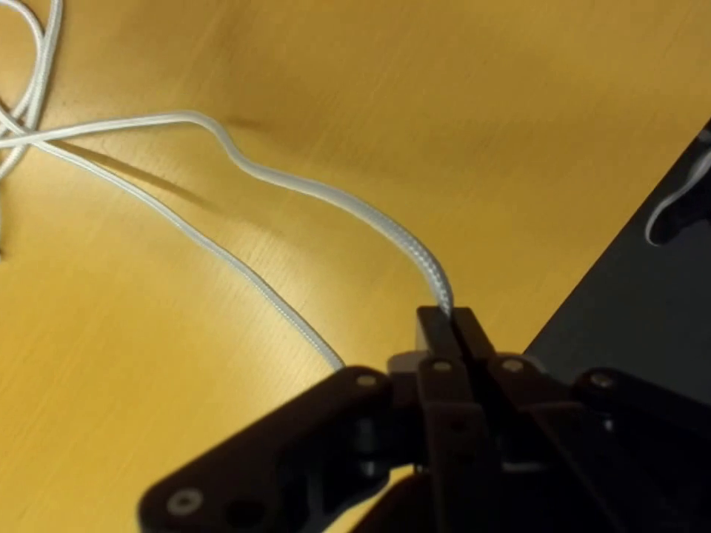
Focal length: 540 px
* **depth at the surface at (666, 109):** 0.462m
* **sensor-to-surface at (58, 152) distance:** 0.363m
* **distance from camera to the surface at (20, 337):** 0.386m
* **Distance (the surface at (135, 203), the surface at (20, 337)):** 0.127m
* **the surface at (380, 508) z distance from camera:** 0.088m
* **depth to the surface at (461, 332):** 0.149m
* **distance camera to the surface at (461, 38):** 0.409m
